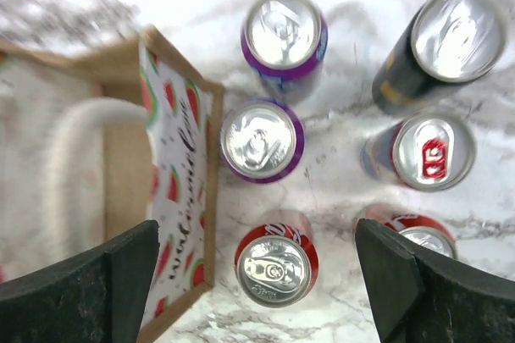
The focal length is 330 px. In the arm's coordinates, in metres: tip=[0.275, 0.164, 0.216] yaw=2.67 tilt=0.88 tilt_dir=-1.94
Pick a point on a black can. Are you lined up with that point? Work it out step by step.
Black can: at (452, 42)
Going straight down, the gripper lands at: (285, 199)
Offset right in the image ≈ 0.107 m
Offset up in the image ≈ 0.100 m
Image right, in the arm's axes = (cos(yaw), sin(yaw)) = (cos(2.67), sin(2.67)) = (-0.891, 0.454)
Image up, in the arm's axes = (-sin(yaw), cos(yaw)) = (-0.454, -0.891)
Move = offset right × image right + offset up × image up = 0.107 × (-0.891, 0.454) + 0.100 × (-0.454, -0.891) = (-0.141, -0.041) m
Goal = tip + move = (0.275, 0.164) + (-0.141, -0.041) = (0.134, 0.123) m
Length of the move = √((-0.141)² + (-0.041)²) = 0.147 m
Lined up (within 0.02 m)? 0.147 ≥ 0.02, so no
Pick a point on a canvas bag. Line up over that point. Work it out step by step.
Canvas bag: at (170, 163)
Going straight down, the gripper lands at: (285, 199)
Offset right in the image ≈ -0.072 m
Offset up in the image ≈ 0.032 m
Image right, in the arm's axes = (cos(yaw), sin(yaw)) = (cos(2.67), sin(2.67)) = (-0.891, 0.454)
Image up, in the arm's axes = (-sin(yaw), cos(yaw)) = (-0.454, -0.891)
Move = offset right × image right + offset up × image up = -0.072 × (-0.891, 0.454) + 0.032 × (-0.454, -0.891) = (0.050, -0.061) m
Goal = tip + move = (0.275, 0.164) + (0.050, -0.061) = (0.325, 0.103) m
Length of the move = √(0.050² + (-0.061)²) = 0.079 m
Lined up before the move (within 0.02 m)? 0.079 ≥ 0.02, so no
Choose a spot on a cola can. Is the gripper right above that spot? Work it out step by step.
Cola can: at (275, 262)
Going straight down, the gripper lands at: (285, 199)
Offset right in the image ≈ 0.000 m
Offset up in the image ≈ -0.039 m
Image right, in the arm's axes = (cos(yaw), sin(yaw)) = (cos(2.67), sin(2.67)) = (-0.891, 0.454)
Image up, in the arm's axes = (-sin(yaw), cos(yaw)) = (-0.454, -0.891)
Move = offset right × image right + offset up × image up = 0.000 × (-0.891, 0.454) + (-0.039) × (-0.454, -0.891) = (0.018, 0.035) m
Goal = tip + move = (0.275, 0.164) + (0.018, 0.035) = (0.293, 0.199) m
Length of the move = √(0.018² + 0.035²) = 0.039 m
Lined up (within 0.02 m)? 0.039 ≥ 0.02, so no
